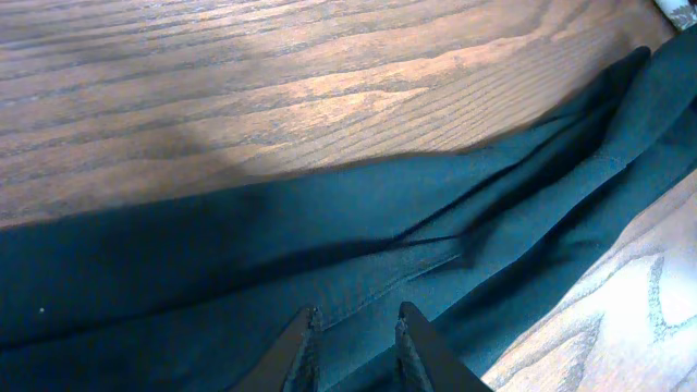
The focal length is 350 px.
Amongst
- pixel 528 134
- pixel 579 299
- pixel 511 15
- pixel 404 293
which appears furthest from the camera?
pixel 511 15

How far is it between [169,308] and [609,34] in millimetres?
411

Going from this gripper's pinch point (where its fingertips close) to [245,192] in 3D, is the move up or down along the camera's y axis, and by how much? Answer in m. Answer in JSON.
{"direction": "up", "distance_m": 0.036}

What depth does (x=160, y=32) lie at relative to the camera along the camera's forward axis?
0.614 feet

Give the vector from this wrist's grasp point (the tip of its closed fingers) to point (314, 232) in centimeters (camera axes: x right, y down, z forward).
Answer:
(-1.8, -1.5, 8.7)

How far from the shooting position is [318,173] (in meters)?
0.193

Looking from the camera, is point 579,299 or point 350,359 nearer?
point 350,359

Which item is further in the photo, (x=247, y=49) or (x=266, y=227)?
(x=247, y=49)

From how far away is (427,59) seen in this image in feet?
0.795

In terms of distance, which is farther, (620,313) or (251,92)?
(620,313)

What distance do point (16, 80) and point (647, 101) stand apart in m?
0.397

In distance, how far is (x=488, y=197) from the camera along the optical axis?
0.222 metres

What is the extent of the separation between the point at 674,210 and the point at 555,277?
6.06 inches

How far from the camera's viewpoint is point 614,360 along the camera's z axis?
221 mm

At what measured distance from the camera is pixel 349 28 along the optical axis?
0.748 feet

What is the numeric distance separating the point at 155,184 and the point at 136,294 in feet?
0.164

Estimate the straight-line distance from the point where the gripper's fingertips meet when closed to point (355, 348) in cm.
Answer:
8.0

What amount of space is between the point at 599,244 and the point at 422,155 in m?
0.136

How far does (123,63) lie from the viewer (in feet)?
0.578

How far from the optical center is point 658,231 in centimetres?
26.7

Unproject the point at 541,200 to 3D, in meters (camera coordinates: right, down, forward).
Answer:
(0.122, 0.003, 0.226)

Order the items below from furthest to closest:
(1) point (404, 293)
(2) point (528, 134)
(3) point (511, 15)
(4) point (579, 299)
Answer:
(3) point (511, 15) > (2) point (528, 134) > (4) point (579, 299) > (1) point (404, 293)

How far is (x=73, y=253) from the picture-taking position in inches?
5.81

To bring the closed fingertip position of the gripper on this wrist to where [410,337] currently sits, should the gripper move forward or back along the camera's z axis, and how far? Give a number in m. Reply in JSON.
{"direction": "back", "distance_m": 0.023}

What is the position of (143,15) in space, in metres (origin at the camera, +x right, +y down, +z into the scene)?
(-0.111, -0.096, 0.187)

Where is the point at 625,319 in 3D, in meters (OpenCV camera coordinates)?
(0.182, 0.082, 0.233)

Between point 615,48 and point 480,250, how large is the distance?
0.861 ft
